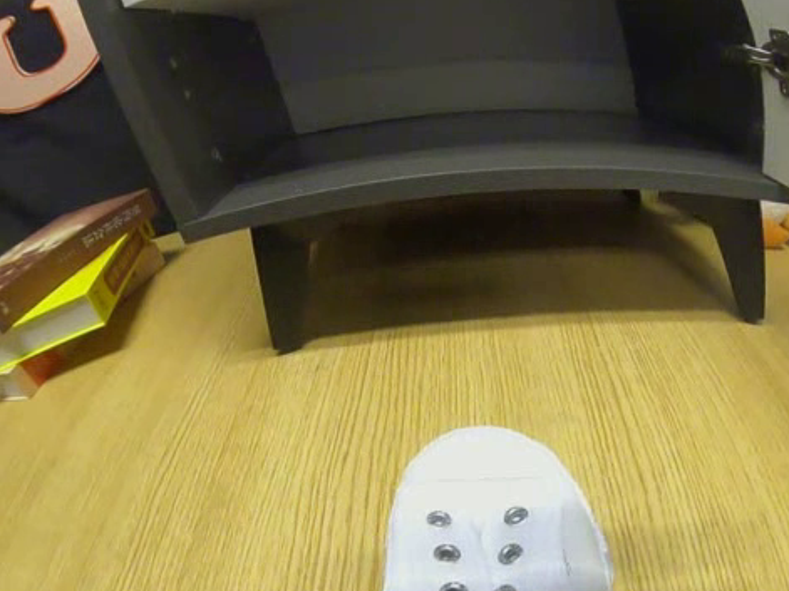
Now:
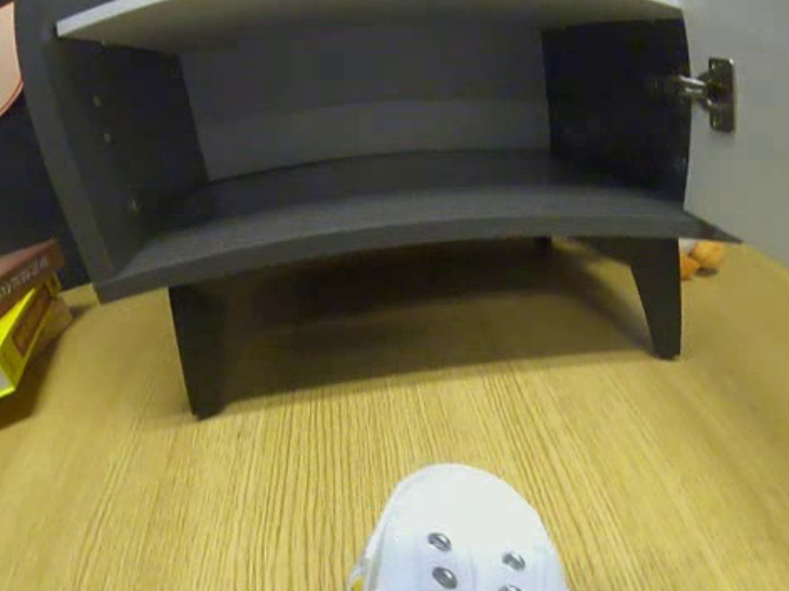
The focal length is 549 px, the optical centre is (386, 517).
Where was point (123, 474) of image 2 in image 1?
[203, 405]
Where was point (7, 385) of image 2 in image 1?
[97, 321]
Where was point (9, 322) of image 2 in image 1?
[101, 263]
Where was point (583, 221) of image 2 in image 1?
[660, 178]
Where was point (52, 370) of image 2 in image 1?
[143, 308]
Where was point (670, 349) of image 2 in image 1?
[754, 312]
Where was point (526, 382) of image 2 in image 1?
[606, 333]
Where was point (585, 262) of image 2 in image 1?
[672, 224]
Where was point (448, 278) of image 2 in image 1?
[537, 231]
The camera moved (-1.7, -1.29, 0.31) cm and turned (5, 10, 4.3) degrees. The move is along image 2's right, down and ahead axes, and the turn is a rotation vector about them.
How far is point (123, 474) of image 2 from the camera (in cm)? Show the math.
Same point in image 1: (203, 405)
Lens distortion: too large to triangulate
Estimated depth ≈ 30.8 cm
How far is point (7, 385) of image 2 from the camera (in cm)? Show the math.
Same point in image 1: (97, 321)
Lens distortion: too large to triangulate
Estimated depth ≈ 33.1 cm
